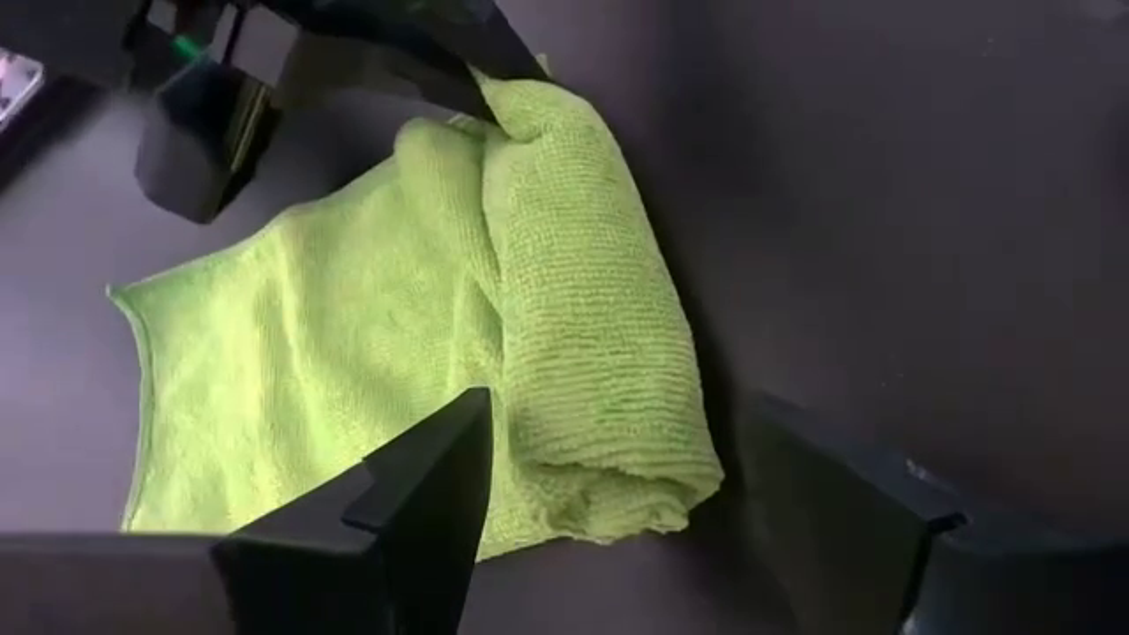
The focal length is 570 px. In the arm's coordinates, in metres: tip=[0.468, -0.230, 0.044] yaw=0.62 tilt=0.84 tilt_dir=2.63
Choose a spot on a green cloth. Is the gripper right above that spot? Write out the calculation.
Green cloth: pixel (468, 274)
Spot straight below the gripper: (645, 435)
Error right in the image ~ -0.056 m
Error up in the image ~ 0.055 m
Image right, in the arm's axes = (cos(yaw), sin(yaw)) = (cos(0.62), sin(0.62)) = (0.814, 0.581)
Image up, in the arm's axes = (-sin(yaw), cos(yaw)) = (-0.581, 0.814)
Move = error right * image right + error up * image up = -0.056 * (0.814, 0.581) + 0.055 * (-0.581, 0.814) = (-0.078, 0.012) m
New position = tip + move = (0.468, -0.230) + (-0.078, 0.012) = (0.390, -0.218) m
Distance to move = sqrt((-0.078)**2 + 0.012**2) = 0.079 m
Lined up (within 0.02 m)? 0.079 >= 0.02, so no
